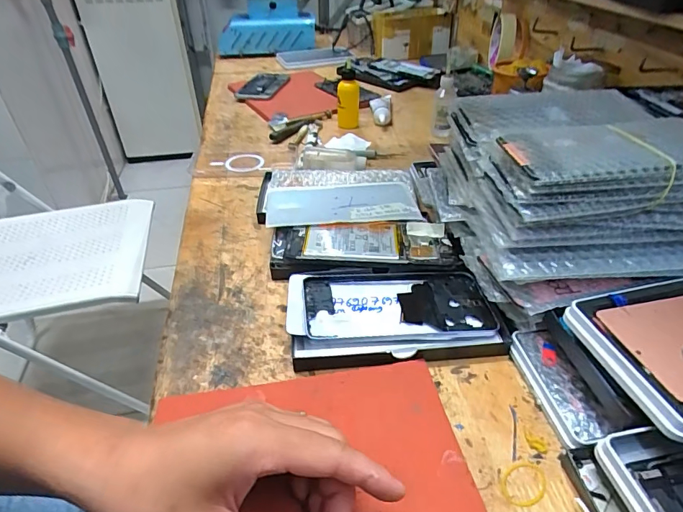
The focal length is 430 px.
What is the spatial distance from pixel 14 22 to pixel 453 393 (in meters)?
1.51

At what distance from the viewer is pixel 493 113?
39.1 centimetres

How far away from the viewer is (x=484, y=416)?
0.32 meters

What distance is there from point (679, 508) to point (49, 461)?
1.099 ft

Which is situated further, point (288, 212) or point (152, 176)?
point (152, 176)

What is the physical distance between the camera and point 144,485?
0.21m

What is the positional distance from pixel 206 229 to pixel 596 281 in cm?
38.6

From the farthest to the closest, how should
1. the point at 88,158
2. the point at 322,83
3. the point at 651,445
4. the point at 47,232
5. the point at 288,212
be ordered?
the point at 88,158
the point at 47,232
the point at 322,83
the point at 288,212
the point at 651,445

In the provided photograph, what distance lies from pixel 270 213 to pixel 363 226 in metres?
0.10

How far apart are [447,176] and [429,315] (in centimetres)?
15.0

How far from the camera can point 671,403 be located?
239 mm

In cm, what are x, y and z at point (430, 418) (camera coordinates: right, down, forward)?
(6.3, 11.5, 30.9)

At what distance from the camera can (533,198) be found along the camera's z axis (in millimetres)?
313

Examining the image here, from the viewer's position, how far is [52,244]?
928 millimetres

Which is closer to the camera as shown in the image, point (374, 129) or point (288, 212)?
point (288, 212)

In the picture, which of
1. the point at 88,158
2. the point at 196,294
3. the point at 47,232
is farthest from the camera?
the point at 88,158

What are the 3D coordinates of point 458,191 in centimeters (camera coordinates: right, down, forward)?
(11.3, -6.2, 42.0)

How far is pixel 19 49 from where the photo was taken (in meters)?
1.26

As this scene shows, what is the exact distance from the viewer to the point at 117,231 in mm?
973

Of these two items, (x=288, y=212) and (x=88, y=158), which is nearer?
(x=288, y=212)

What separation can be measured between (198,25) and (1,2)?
2.858 ft

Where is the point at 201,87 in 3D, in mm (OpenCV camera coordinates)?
(-635, -763, 1966)

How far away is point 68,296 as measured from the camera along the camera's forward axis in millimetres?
802
